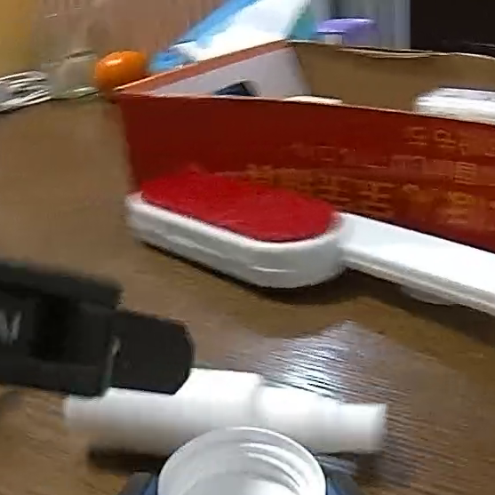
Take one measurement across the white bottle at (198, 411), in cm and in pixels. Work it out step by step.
True size ≈ 9.9 cm
Endpoints: (62, 412), (387, 411)
Size in the image = √((387 − 62)² + (412 − 411)²) = 325 px
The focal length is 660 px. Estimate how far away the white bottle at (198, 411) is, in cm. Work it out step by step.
Depth = focal length × true size / size in the image = 660 × 9.9 / 325 = 20.1 cm
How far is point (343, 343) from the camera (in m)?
0.258
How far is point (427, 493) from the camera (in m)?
0.188
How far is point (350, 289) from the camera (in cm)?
29.5
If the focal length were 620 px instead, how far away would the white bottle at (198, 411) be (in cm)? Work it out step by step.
Depth = focal length × true size / size in the image = 620 × 9.9 / 325 = 18.9 cm
